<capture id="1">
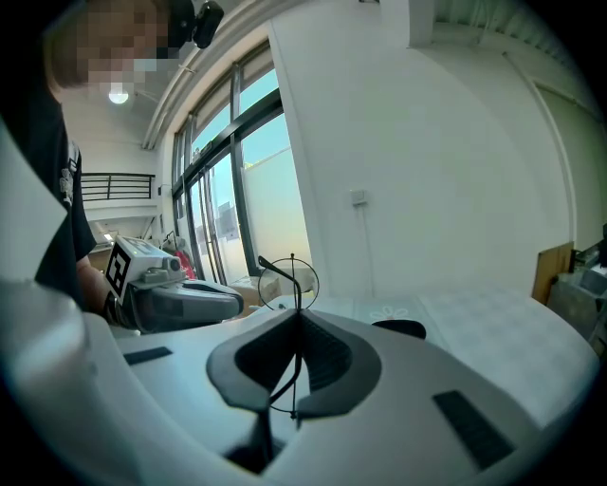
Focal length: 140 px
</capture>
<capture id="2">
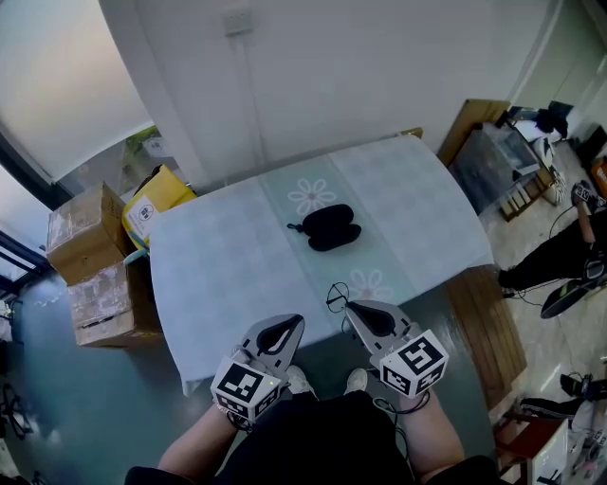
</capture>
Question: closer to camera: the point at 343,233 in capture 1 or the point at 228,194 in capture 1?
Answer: point at 343,233 in capture 1

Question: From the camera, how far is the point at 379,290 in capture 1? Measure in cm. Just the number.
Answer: 78.5

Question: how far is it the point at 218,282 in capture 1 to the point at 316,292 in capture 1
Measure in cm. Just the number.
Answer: 188.2

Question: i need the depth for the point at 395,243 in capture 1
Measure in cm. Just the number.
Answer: 71.6

